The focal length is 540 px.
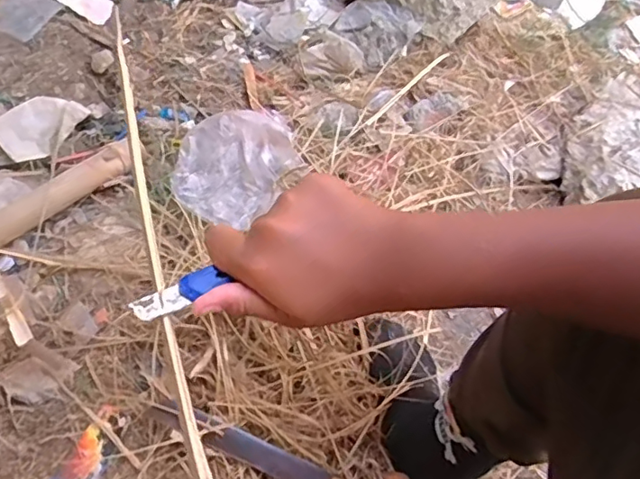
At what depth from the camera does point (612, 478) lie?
34.8 centimetres

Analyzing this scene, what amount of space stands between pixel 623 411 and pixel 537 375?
9.8cm

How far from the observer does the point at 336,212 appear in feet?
1.100

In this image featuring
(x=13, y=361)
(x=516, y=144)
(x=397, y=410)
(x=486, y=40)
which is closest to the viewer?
(x=397, y=410)

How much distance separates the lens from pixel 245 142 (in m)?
0.842

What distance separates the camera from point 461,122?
0.985m

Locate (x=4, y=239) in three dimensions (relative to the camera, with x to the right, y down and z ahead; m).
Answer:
(-0.454, 0.000, 0.778)

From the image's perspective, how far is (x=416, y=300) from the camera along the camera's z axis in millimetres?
329

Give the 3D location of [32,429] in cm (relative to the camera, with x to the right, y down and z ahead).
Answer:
(-35.8, 23.4, 69.1)

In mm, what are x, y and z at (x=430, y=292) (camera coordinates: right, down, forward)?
(66, 31, 328)

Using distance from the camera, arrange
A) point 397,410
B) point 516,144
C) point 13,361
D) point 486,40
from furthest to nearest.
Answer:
point 486,40
point 516,144
point 13,361
point 397,410

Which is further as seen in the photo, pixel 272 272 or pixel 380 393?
pixel 380 393

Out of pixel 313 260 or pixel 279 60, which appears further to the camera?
pixel 279 60

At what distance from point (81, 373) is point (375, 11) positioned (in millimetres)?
831

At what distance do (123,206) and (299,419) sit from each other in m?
0.420

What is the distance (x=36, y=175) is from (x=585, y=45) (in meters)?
1.096

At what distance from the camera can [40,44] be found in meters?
1.008

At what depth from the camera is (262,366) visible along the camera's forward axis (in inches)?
28.41

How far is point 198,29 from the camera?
1065 mm

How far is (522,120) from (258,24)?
0.546 meters

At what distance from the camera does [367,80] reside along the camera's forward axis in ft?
3.372

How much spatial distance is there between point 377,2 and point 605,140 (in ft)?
1.646

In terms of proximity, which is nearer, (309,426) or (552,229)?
(552,229)
